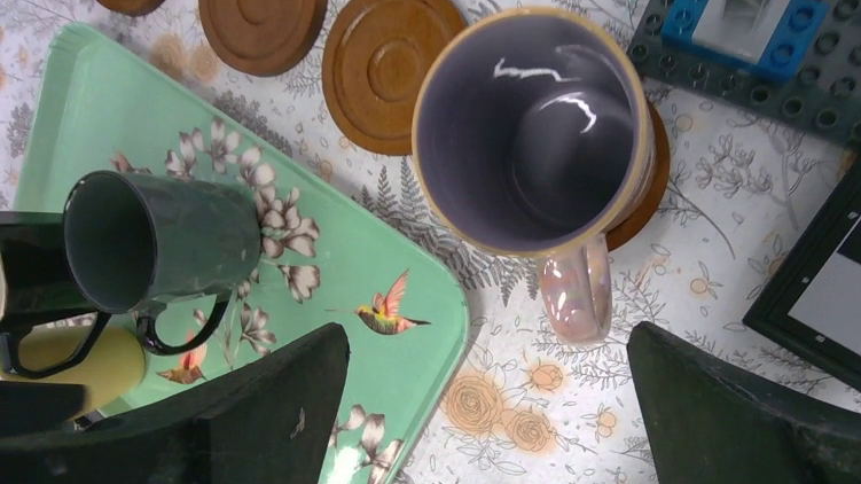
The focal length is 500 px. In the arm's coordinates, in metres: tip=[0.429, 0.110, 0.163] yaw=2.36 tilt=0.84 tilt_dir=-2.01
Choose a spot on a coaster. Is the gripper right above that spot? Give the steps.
Coaster: at (261, 24)
Going straight down, the gripper lands at: (537, 303)
Gap right in the image ≈ -0.231 m
Gap up in the image ≈ 0.176 m
Image right, in the arm's axes = (cos(yaw), sin(yaw)) = (cos(2.36), sin(2.36)) = (-0.710, 0.704)
Image up, in the arm's axes = (-sin(yaw), cos(yaw)) = (-0.704, -0.710)
Move = gap right × image right + gap up × image up = -0.231 × (-0.710, 0.704) + 0.176 × (-0.704, -0.710) = (0.040, -0.288) m
Goal = tip + move = (0.429, 0.110) + (0.040, -0.288) = (0.469, -0.178) m
Length of the move = √(0.040² + (-0.288)²) = 0.291 m
Lined up (within 0.02 m)? 0.291 ≥ 0.02, so no
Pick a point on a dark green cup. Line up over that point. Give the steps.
Dark green cup: at (159, 231)
Going straight down, the gripper lands at: (537, 303)
Gap right in the image ≈ -0.238 m
Gap up in the image ≈ 0.030 m
Image right, in the arm's axes = (cos(yaw), sin(yaw)) = (cos(2.36), sin(2.36)) = (-0.710, 0.704)
Image up, in the arm's axes = (-sin(yaw), cos(yaw)) = (-0.704, -0.710)
Move = gap right × image right + gap up × image up = -0.238 × (-0.710, 0.704) + 0.030 × (-0.704, -0.710) = (0.148, -0.189) m
Goal = tip + move = (0.429, 0.110) + (0.148, -0.189) = (0.577, -0.079) m
Length of the move = √(0.148² + (-0.189)²) = 0.240 m
Lined up to begin with (within 0.02 m)? 0.240 ≥ 0.02, so no
